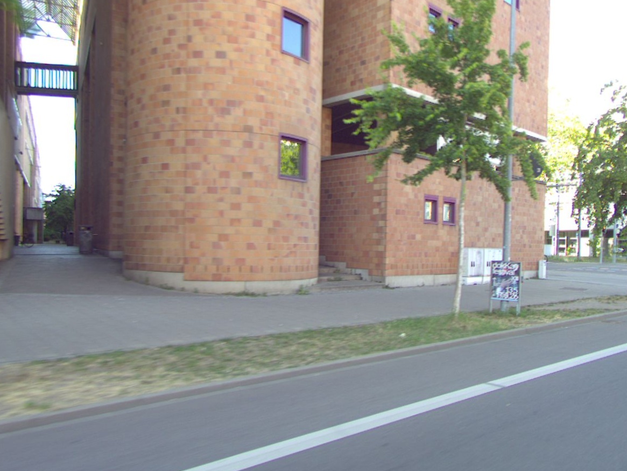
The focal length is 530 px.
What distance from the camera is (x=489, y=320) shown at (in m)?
10.8

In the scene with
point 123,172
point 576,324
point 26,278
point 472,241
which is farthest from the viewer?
point 472,241

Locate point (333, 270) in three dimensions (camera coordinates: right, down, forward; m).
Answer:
(0.72, 1.20, 19.12)

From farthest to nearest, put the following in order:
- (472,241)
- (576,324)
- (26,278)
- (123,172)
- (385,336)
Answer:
(472,241) → (123,172) → (26,278) → (576,324) → (385,336)

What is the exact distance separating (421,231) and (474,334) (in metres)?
9.91

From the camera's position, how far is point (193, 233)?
13.9 m

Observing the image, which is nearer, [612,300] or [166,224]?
[166,224]

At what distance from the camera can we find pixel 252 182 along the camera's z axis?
14.2m

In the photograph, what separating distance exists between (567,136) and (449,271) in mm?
45902

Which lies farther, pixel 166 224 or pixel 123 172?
pixel 123 172

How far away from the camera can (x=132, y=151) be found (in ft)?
48.5

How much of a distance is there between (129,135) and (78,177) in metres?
30.7

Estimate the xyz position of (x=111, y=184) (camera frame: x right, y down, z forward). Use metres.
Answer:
(-7.49, -1.83, 19.63)

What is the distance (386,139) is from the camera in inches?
492

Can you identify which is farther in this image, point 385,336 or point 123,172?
point 123,172

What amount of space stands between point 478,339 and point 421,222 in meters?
10.0

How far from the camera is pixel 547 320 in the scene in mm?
11360

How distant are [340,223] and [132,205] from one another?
755 cm

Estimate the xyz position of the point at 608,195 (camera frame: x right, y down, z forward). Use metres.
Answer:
(9.41, -1.21, 17.39)

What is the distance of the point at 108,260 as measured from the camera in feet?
60.7

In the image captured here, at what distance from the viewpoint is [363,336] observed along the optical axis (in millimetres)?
9112

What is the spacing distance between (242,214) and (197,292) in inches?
89.6

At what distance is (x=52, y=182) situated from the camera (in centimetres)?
7229
